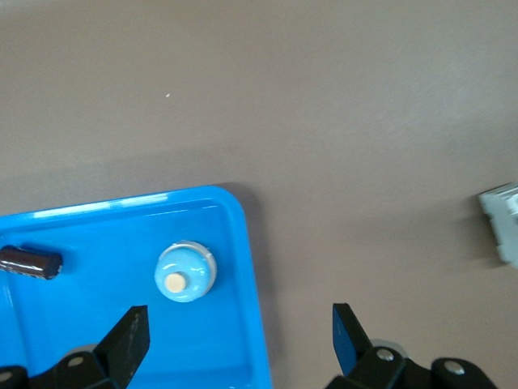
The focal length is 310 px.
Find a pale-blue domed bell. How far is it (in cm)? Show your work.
Position in the image: (185, 271)
Opposite edges: (163, 294), (207, 249)
Size in pixels = sqrt((207 - 163)^2 + (294 - 249)^2) = 63 px
Physical size ≈ 6.4 cm
Distance from the camera = focal length * physical size / size in pixels = 310 * 6.4 / 63 = 31.5 cm
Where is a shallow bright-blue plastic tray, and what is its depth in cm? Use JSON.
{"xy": [231, 279], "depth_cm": 35.0}
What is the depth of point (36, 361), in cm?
39.0
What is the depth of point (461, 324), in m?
0.330
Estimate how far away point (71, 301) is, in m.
0.375
